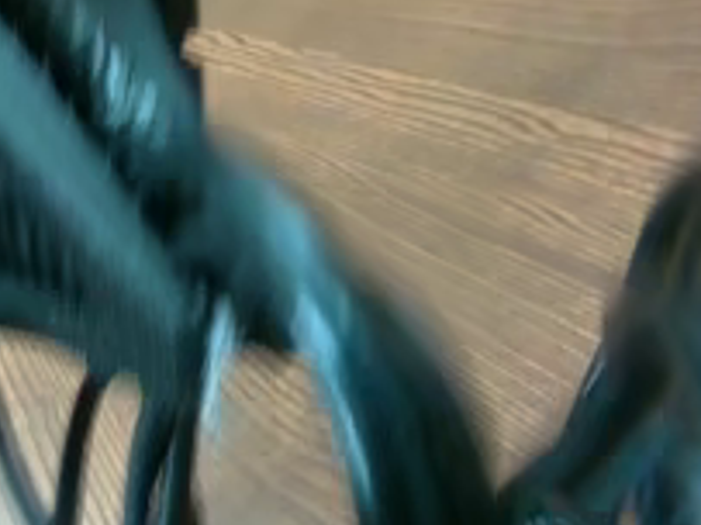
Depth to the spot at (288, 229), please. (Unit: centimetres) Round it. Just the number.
12
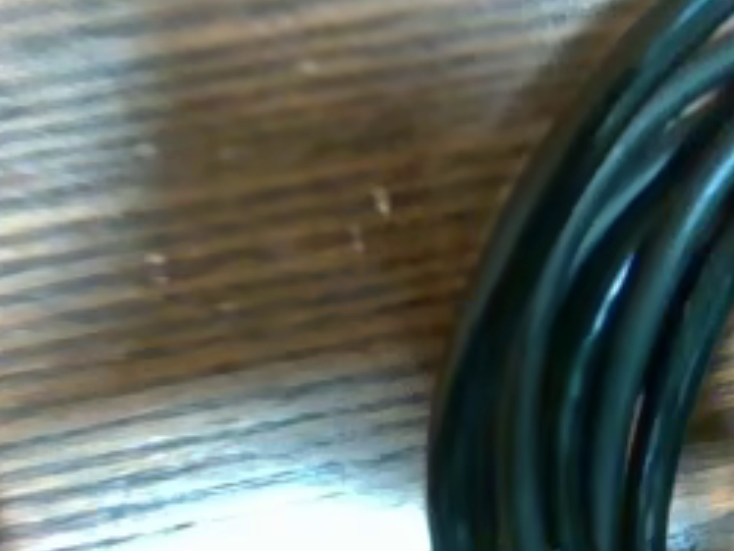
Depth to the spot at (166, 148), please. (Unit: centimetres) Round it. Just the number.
9
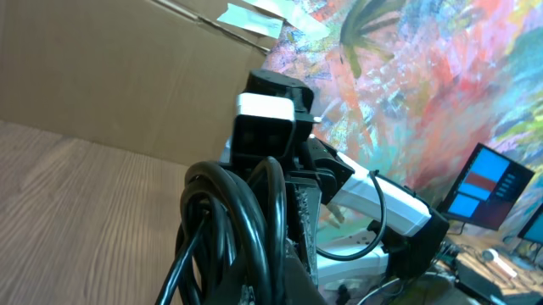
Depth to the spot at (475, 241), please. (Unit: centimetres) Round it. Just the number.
159
